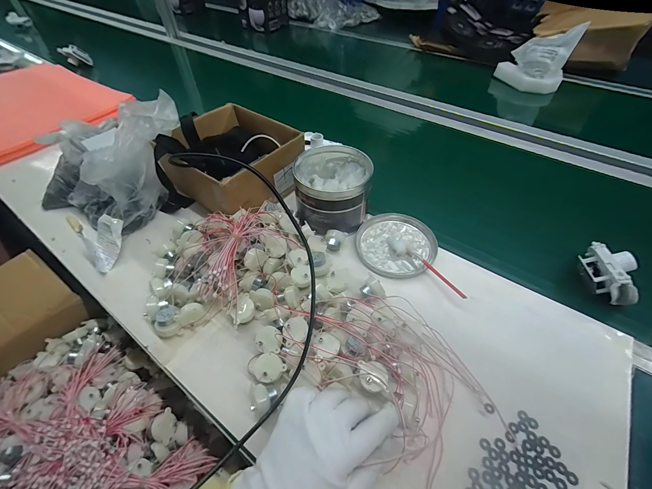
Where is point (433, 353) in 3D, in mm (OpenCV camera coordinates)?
(131, 133, 358)

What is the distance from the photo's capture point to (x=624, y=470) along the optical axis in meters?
0.291

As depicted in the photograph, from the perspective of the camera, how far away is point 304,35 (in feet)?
4.580

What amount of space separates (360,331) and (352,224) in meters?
0.185

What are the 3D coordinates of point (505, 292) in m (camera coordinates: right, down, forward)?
(0.257, 0.068, 0.420)

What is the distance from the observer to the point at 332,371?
0.334 m

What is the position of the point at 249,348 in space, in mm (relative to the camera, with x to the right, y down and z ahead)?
(-99, 136, 382)

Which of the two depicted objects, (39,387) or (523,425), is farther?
(39,387)

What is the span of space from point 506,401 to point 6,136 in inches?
49.08

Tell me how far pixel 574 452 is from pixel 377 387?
20.6 centimetres

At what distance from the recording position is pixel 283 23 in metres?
1.294

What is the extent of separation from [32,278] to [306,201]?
47.4 centimetres

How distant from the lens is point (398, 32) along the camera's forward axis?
136.6 cm

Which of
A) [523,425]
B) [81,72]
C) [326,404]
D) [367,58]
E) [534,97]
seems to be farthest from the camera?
[367,58]

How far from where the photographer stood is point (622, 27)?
80.6 cm

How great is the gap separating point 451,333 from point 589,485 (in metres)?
0.181

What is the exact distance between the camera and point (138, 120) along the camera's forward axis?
438mm

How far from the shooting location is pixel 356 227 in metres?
0.493

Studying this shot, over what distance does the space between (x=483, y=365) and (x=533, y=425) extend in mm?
71

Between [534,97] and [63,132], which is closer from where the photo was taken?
[63,132]

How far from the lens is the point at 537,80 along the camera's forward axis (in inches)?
32.52

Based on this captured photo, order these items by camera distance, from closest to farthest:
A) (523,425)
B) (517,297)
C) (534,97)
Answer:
(523,425)
(517,297)
(534,97)

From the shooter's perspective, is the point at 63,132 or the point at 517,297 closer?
the point at 517,297
